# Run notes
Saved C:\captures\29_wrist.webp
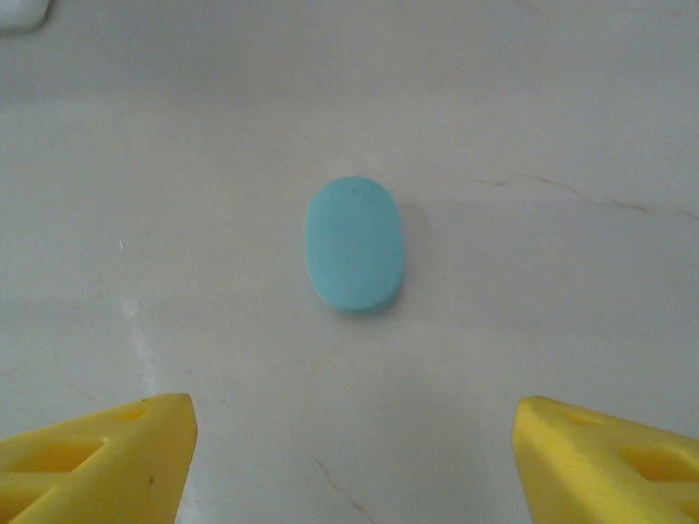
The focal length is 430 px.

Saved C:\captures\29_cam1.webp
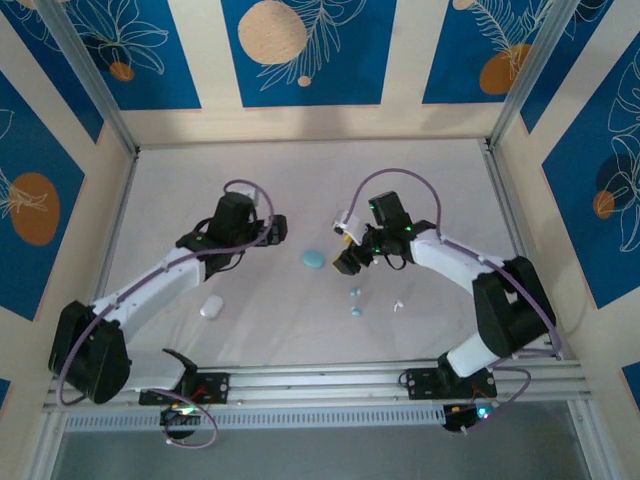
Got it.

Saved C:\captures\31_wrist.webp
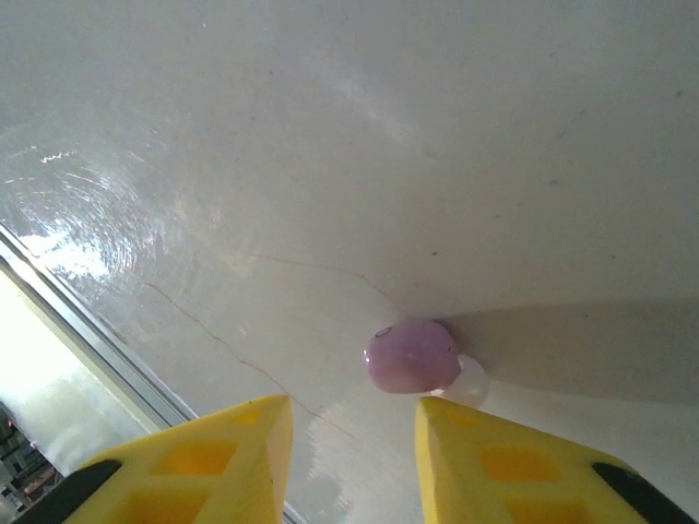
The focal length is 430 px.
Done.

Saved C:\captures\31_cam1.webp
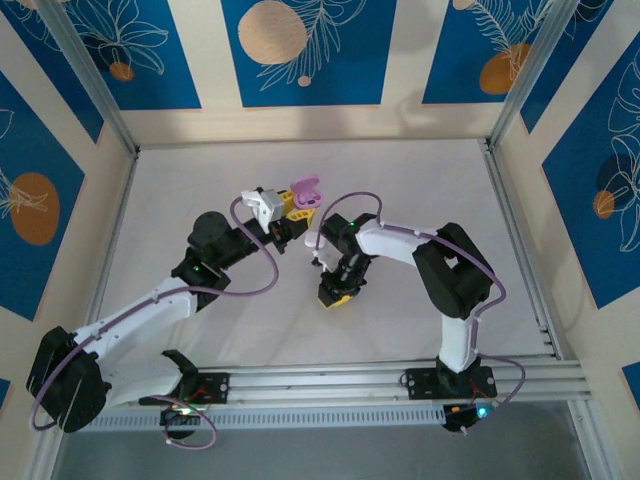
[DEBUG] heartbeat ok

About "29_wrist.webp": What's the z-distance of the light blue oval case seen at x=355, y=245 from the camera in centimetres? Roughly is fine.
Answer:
18 cm
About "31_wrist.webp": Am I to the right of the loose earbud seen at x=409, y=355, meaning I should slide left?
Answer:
no
